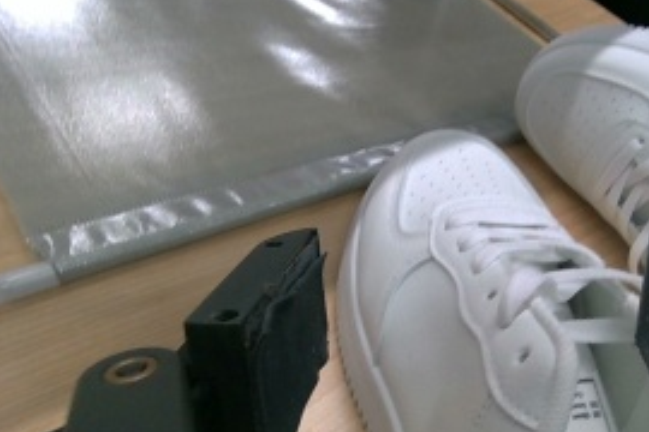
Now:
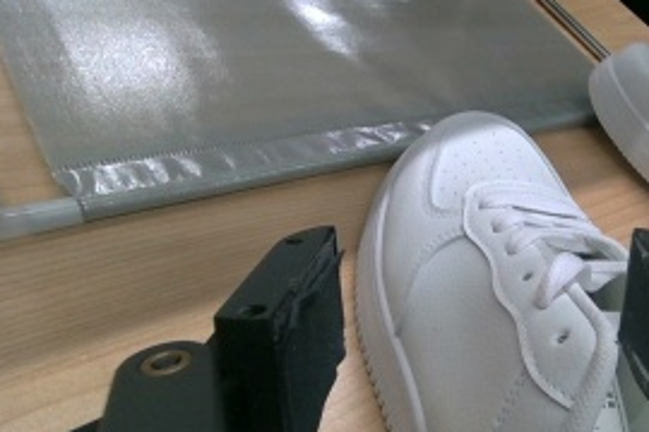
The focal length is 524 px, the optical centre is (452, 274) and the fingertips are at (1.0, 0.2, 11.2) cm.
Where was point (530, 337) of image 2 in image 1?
[493, 358]
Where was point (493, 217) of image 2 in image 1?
[459, 236]
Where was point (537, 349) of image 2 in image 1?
[500, 370]
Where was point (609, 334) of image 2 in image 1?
[567, 351]
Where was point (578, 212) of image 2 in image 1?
[548, 221]
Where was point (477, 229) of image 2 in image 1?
[443, 250]
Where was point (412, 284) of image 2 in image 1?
[385, 312]
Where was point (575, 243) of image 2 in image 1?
[545, 253]
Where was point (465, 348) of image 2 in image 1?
[437, 373]
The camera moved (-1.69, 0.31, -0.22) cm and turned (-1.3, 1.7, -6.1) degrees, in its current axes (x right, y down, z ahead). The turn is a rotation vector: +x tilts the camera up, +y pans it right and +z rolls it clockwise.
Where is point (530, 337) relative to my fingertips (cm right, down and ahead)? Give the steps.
Same point in image 1: (493, 358)
Lens distortion: small
Without the rotation = (493, 358) rotated by (1.3, -1.7, 6.1) degrees = (469, 349)
Parallax in x = 469 − 530 = -61 px
Pixels from centre = 469 − 452 = 17 px
Depth = (focal length × move right − pixels from centre × move ahead) ÷ parallax = (524 × (-1.69) − 17 × (-0.22)) ÷ (-61) = (-885.56 − (-3.74)) ÷ (-61) = -881.82 ÷ (-61) = 14.5 cm
Right of the camera = (x − centre x) × depth ÷ focal length = (530 − 452) × 14.5 ÷ 524 = 2.2 cm
Down from the camera = (y − centre y) × depth ÷ focal length = (337 − 274) × 14.5 ÷ 524 = 1.7 cm
Offset = (right, down, depth) − fingertips = (2.2, 1.7, 14.5) − (1.0, 0.2, 11.2) = (1.2, 1.5, 3.3) cm
Between the fingers? no
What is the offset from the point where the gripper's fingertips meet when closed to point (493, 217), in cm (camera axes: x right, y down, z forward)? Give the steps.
Same point in image 1: (459, 236)
Lens distortion: small
Without the rotation = (459, 236) rotated by (1.3, -1.7, 6.1) degrees = (448, 224)
Parallax in x = 448 − 493 = -45 px
Pixels from centre = 448 − 452 = -4 px
Depth = (focal length × move right − pixels from centre × move ahead) ÷ parallax = (524 × (-1.69) − (-4) × (-0.22)) ÷ (-45) = (-885.56 − 0.88) ÷ (-45) = -886.44 ÷ (-45) = 19.7 cm
Right of the camera = (x − centre x) × depth ÷ focal length = (493 − 452) × 19.7 ÷ 524 = 1.5 cm
Down from the camera = (y − centre y) × depth ÷ focal length = (217 − 274) × 19.7 ÷ 524 = -2.1 cm
Offset = (right, down, depth) − fingertips = (1.5, -2.1, 19.7) − (1.0, 0.2, 11.2) = (0.5, -2.3, 8.5) cm
Between the fingers? no
